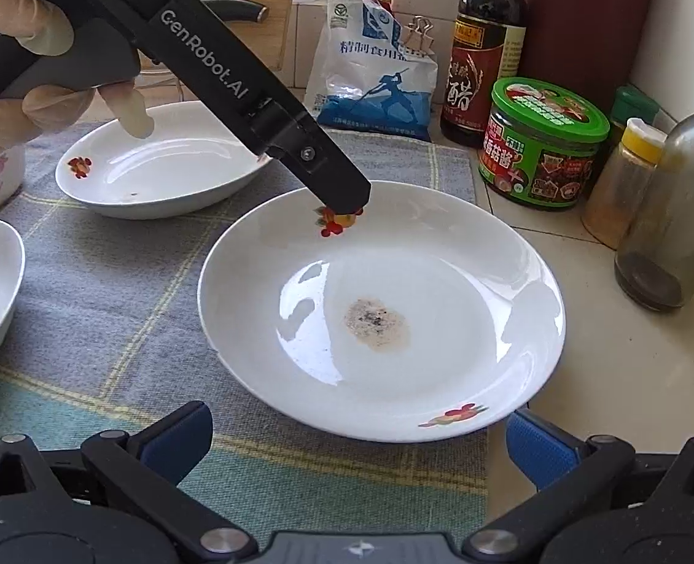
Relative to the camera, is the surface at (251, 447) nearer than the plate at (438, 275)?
Yes.

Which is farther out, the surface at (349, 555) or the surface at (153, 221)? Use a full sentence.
When the surface at (349, 555) and the surface at (153, 221) are compared by camera distance, the farther is the surface at (153, 221).

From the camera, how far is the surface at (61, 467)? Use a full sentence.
Relative to the camera, the surface at (61, 467) sits at a depth of 3.0 inches.

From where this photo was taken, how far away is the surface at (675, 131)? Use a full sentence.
From the viewpoint of this photo, the surface at (675, 131) is 8.8 inches away.

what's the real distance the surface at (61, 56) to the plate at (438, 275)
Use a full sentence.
Measured in 3D, the distance from the surface at (61, 56) to the plate at (438, 275) is 8.9 inches.

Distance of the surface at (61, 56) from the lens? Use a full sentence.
The surface at (61, 56) is at a depth of 5.0 inches.

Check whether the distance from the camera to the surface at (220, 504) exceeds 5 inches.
Yes.

